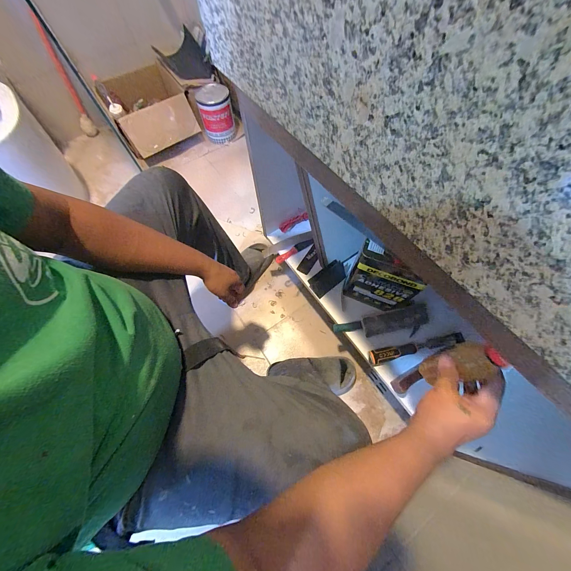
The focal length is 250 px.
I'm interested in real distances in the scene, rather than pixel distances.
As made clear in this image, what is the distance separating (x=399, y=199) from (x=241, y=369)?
1.087 feet

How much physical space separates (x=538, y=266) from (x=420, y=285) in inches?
15.44

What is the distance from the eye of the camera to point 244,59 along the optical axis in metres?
0.340

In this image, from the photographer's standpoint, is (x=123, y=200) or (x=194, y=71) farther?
(x=194, y=71)

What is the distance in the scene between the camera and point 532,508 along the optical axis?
13.53 inches

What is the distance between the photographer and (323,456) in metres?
0.320

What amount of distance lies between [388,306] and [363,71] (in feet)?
1.975

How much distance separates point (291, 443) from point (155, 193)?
1.722 ft

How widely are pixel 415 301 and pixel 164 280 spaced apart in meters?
0.652

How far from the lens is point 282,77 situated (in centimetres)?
28.9

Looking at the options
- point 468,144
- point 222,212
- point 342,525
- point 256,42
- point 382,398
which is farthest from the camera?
point 222,212

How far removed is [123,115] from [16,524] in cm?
151.3

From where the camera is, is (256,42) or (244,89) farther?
(244,89)

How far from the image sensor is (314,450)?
1.060 feet

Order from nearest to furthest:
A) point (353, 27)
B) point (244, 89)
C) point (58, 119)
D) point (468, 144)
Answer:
point (468, 144), point (353, 27), point (244, 89), point (58, 119)

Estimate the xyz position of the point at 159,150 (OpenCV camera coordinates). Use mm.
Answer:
(-646, -696, 1263)

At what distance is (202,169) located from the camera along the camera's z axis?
1331 mm

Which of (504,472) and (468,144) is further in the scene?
(504,472)

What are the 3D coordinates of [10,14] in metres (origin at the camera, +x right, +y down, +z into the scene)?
(-1.134, -1.121, 1.013)

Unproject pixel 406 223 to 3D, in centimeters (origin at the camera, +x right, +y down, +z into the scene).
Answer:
(12.6, -6.5, 25.4)

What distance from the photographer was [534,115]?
0.135 m

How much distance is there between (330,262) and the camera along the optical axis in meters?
0.754

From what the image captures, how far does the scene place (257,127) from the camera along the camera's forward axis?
54.6 centimetres
